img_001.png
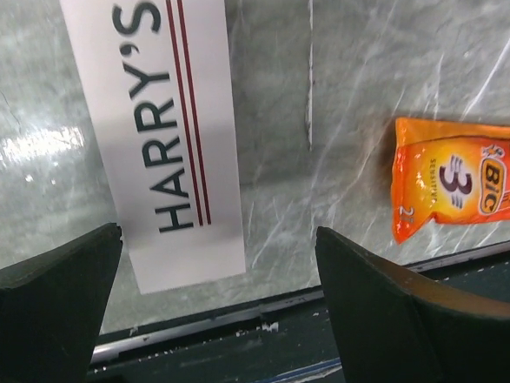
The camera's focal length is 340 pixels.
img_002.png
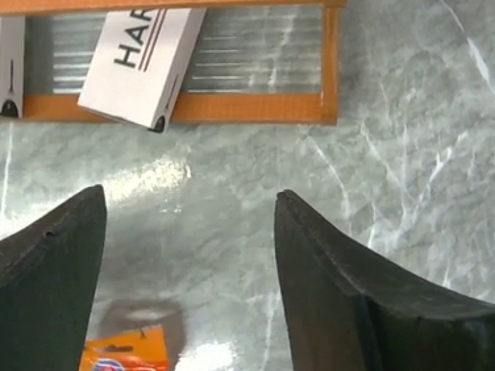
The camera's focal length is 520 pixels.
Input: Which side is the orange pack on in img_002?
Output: Left
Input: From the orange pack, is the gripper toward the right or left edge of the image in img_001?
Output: Left
